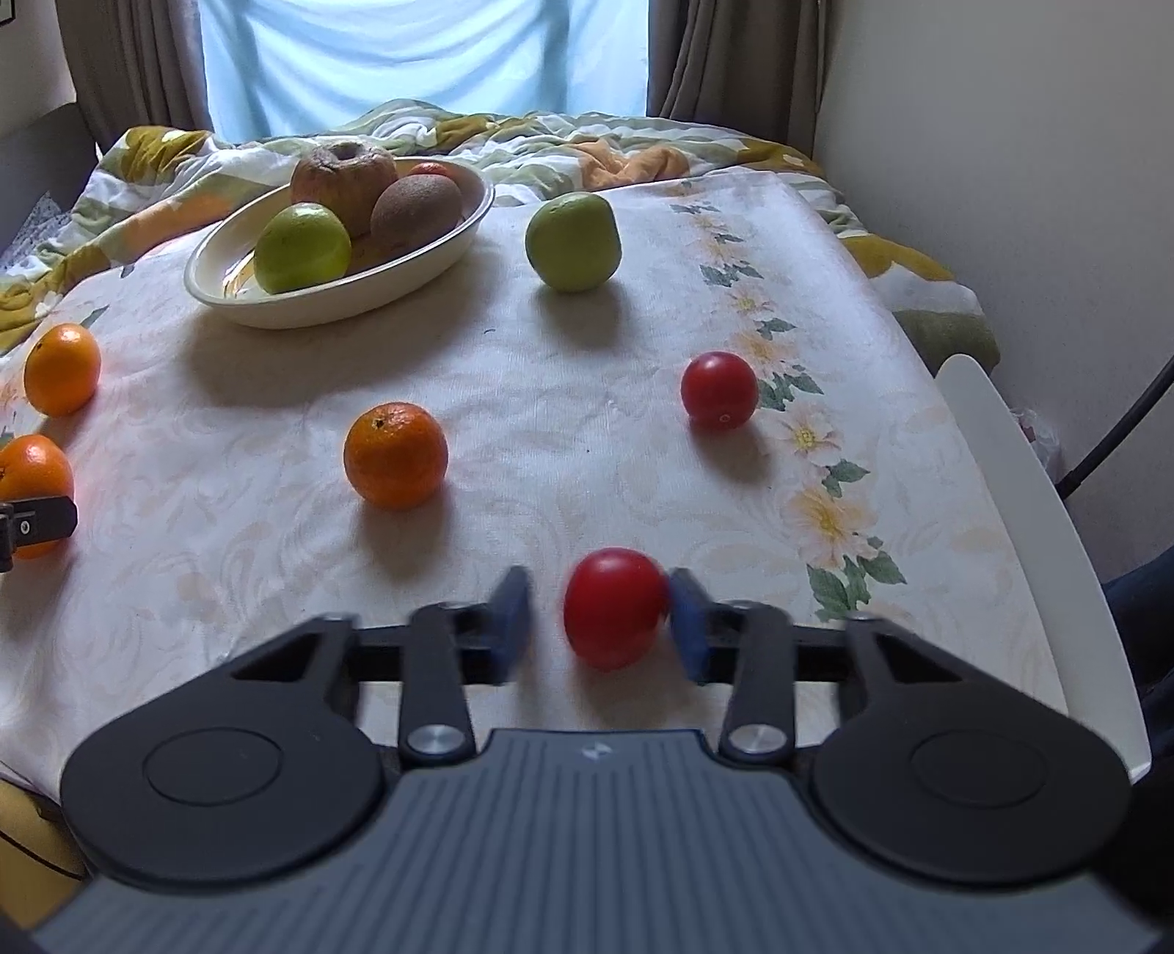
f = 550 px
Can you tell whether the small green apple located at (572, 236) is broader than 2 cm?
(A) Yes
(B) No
A

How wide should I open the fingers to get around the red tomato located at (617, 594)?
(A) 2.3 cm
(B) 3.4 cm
A

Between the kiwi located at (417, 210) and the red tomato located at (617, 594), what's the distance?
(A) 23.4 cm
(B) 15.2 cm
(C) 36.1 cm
A

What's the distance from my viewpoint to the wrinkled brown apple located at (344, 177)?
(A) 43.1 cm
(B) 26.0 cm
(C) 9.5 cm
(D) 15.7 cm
B

